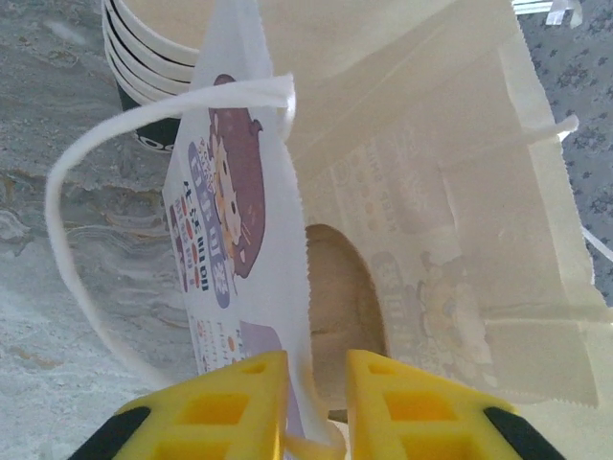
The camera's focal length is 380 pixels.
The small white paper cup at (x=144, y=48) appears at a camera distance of 194mm.
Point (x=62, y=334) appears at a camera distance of 288mm.
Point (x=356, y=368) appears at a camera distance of 79mm.
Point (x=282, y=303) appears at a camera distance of 105mm.
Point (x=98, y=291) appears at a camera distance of 304mm.
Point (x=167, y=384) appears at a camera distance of 312mm.
